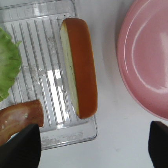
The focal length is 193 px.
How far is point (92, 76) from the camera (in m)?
0.165
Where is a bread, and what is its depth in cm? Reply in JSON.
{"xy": [80, 66], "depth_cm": 16.1}
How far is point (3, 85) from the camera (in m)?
0.268
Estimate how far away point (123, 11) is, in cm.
29.5
